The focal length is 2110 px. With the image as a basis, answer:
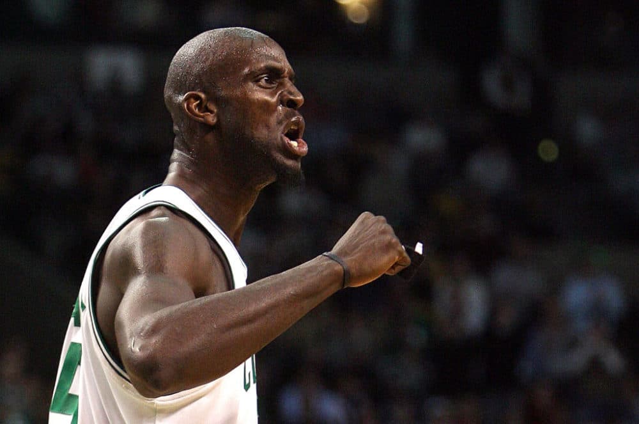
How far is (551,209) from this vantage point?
23.6 metres

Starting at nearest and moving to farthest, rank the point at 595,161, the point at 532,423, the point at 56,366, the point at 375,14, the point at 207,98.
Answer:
1. the point at 207,98
2. the point at 532,423
3. the point at 56,366
4. the point at 595,161
5. the point at 375,14

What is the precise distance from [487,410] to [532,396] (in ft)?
3.32

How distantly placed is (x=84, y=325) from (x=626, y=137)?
19.9m

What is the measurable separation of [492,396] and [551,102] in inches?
274

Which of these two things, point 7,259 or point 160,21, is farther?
point 160,21

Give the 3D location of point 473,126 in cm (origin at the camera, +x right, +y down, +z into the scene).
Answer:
(174, -97, 2384)

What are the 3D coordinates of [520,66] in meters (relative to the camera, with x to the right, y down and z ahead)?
(2.29, -1.65, 24.00)

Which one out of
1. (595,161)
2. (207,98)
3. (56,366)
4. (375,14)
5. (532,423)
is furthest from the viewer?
(375,14)

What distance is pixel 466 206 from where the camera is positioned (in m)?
21.2

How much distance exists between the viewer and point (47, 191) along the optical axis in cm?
2064

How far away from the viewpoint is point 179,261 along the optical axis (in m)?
5.19

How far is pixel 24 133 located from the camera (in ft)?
71.2

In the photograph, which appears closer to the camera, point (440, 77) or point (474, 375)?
point (474, 375)

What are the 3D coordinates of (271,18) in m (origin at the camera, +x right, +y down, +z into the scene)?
(-0.62, -2.49, 27.23)

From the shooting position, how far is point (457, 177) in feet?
72.9

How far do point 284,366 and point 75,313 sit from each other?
37.5 feet

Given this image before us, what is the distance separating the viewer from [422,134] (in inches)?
931

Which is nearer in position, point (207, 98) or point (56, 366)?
point (207, 98)

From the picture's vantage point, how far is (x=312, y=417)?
16.7 meters

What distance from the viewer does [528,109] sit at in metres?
23.9

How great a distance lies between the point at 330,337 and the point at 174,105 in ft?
40.6

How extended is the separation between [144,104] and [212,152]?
18.8 meters
